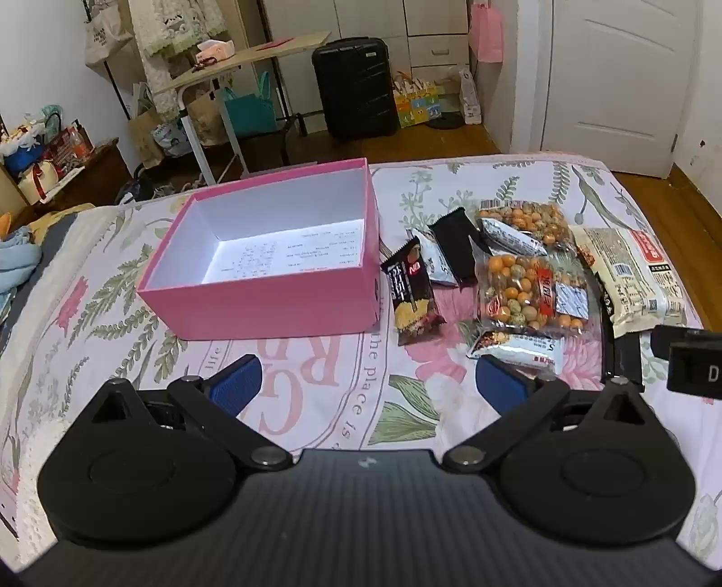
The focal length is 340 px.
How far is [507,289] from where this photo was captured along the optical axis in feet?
1.129

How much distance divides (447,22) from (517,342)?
5.894 ft

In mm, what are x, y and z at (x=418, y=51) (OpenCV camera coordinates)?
(288, -1236, 1515)

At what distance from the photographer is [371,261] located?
1.208 ft

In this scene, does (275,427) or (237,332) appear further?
(237,332)

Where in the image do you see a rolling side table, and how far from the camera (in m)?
[252, 55], 0.881 m

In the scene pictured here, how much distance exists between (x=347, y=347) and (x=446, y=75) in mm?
1786

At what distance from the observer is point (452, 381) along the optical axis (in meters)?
0.329

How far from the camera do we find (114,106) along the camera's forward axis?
53.24 inches

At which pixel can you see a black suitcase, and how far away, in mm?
(357,86), 1454 mm

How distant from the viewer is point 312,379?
0.358 metres

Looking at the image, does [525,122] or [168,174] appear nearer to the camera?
[525,122]

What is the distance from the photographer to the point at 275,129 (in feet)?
5.208

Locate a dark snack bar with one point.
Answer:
[412,293]

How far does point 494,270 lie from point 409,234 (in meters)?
0.158

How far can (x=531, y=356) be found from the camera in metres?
0.308

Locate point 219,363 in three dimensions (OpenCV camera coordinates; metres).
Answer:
(-0.183, 0.106, 0.390)

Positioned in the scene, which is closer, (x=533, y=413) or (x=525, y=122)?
(x=533, y=413)

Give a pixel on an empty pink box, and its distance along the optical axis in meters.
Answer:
[252,307], 0.358 meters

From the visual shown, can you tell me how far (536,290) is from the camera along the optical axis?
33.8cm

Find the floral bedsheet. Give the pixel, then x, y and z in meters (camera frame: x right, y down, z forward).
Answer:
[316,389], at (-0.053, 0.118, 0.350)

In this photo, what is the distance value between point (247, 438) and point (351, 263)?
40.6cm

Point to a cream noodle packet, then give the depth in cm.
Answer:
[631, 275], 32.3 cm
